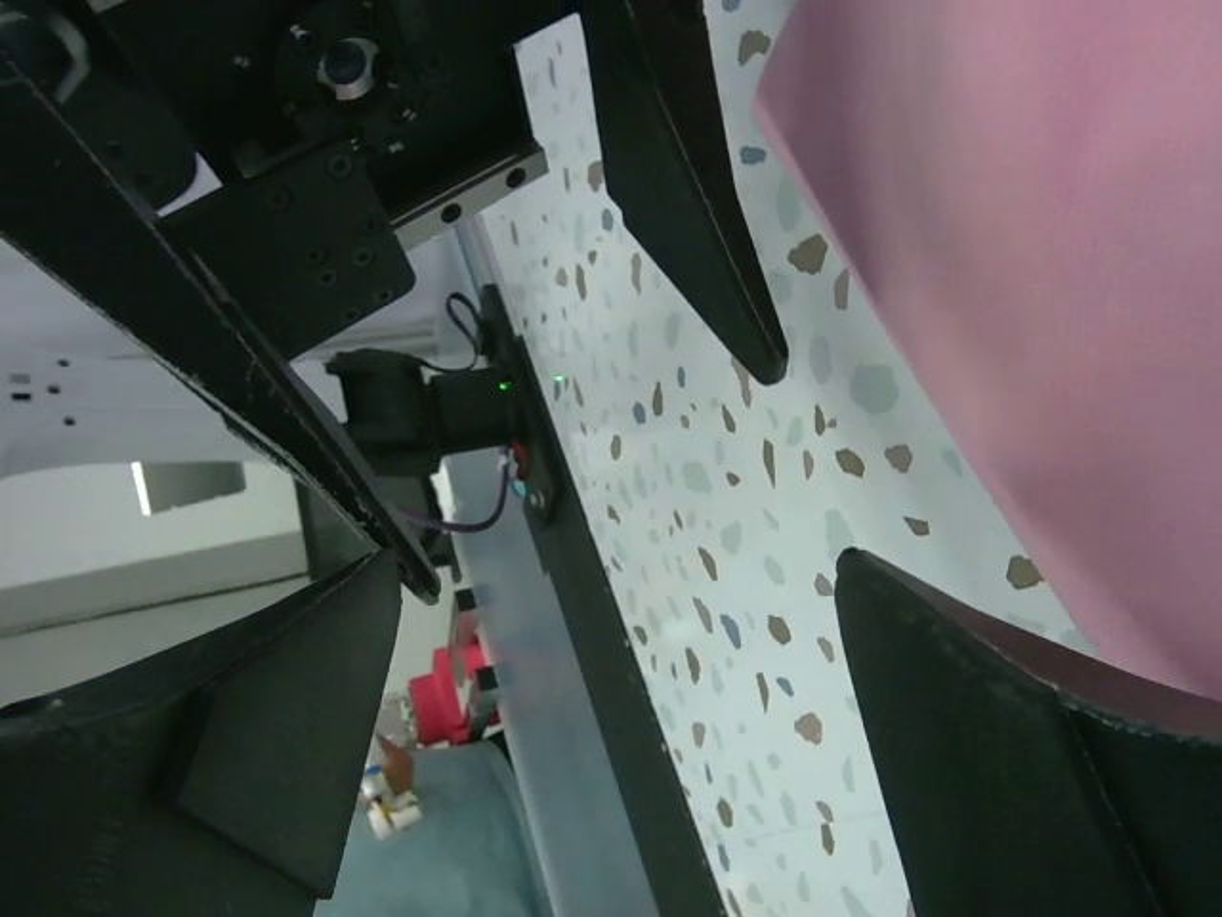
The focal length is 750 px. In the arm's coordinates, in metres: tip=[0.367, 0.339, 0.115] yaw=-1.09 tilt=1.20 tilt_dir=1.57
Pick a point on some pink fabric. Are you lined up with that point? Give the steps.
Pink fabric: pixel (1007, 161)
Going straight down, the gripper lands at: (995, 472)
Gap right in the picture ~ -0.013 m
Gap up in the picture ~ 0.071 m
Picture right, in the arm's axes = (cos(yaw), sin(yaw)) = (cos(-1.09), sin(-1.09)) = (0.462, -0.887)
Picture up, in the arm's axes = (-sin(yaw), cos(yaw)) = (0.887, 0.462)
Move = gap right * picture right + gap up * picture up = -0.013 * (0.462, -0.887) + 0.071 * (0.887, 0.462) = (0.057, 0.044) m
Goal = tip + move = (0.367, 0.339) + (0.057, 0.044) = (0.424, 0.383) m
Length of the move = sqrt(0.057**2 + 0.044**2) = 0.072 m
Lined up (within 0.02 m)? 0.072 >= 0.02, so no
